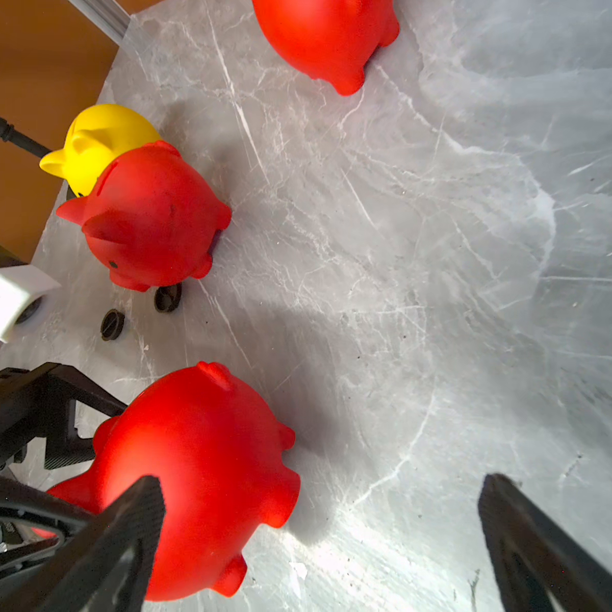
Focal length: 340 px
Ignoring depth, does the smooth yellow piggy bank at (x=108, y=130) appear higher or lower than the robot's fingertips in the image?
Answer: higher
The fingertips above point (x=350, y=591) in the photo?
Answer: yes
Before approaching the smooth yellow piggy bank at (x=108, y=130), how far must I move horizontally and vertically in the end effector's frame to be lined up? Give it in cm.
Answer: left 21.8 cm and up 7.5 cm
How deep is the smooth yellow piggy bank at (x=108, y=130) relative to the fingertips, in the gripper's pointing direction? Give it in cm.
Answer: 31.8 cm
